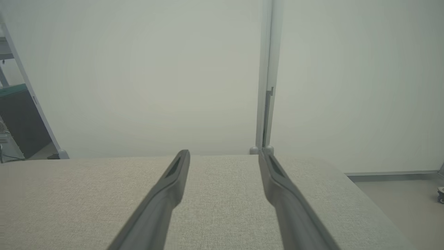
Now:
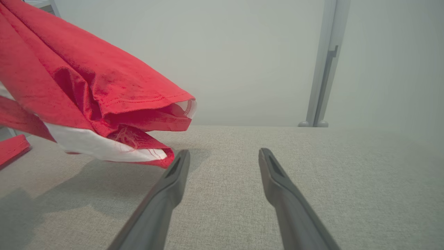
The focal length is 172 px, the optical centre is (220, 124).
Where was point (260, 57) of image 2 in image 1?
[213, 93]
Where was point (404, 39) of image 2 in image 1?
[322, 81]
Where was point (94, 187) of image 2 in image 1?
[50, 225]
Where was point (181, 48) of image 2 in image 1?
[141, 84]
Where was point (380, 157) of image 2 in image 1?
[296, 179]
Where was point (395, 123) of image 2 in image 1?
[324, 145]
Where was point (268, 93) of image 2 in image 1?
[221, 123]
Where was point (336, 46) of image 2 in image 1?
[272, 87]
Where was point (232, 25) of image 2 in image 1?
[188, 67]
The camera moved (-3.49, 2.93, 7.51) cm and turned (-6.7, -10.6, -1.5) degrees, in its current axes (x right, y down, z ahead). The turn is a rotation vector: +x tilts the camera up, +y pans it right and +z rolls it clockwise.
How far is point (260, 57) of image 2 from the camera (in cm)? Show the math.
Match in image 1: (213, 93)
Lens distortion: small
Corrected for the turn = (213, 93) rotated by (6.7, 10.6, 1.5) degrees = (246, 71)
Shift in x = 246 - 260 = -14 px
Pixels from centre = 246 - 220 = 26 px
Depth = (focal length * move right - pixels from centre * move ahead) / shift = (172 * (-3.49) - 26 * 7.51) / (-14) = (-600.28 - 195.26) / (-14) = -795.54 / (-14) = 56.8 cm
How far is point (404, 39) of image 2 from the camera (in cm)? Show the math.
Match in image 1: (322, 81)
Lens distortion: too large to triangulate
Estimated depth ≈ 47.9 cm
